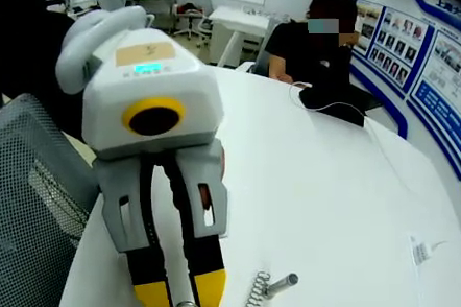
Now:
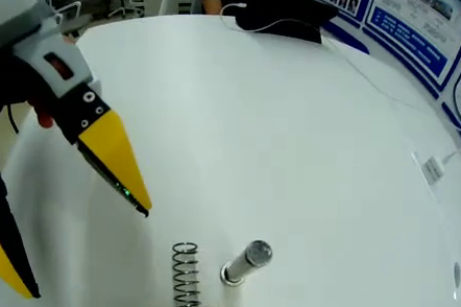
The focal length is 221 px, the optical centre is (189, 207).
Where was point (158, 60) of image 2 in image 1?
[238, 124]
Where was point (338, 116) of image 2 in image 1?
[356, 201]
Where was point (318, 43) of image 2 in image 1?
[360, 127]
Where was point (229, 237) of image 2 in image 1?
[270, 271]
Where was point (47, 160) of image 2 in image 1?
[153, 186]
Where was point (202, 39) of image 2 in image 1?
[272, 110]
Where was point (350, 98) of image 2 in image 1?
[371, 186]
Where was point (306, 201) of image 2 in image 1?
[318, 259]
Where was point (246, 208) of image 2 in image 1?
[283, 256]
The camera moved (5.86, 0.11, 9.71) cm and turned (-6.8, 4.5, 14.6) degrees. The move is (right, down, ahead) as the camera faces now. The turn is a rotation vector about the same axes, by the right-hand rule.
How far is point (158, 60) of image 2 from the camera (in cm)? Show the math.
Same point in image 1: (238, 124)
Lens distortion: too large to triangulate
Estimated depth ~ 25.9 cm
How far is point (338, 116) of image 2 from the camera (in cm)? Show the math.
Same point in image 1: (356, 201)
Lens distortion: too large to triangulate
Estimated depth ~ 21.9 cm
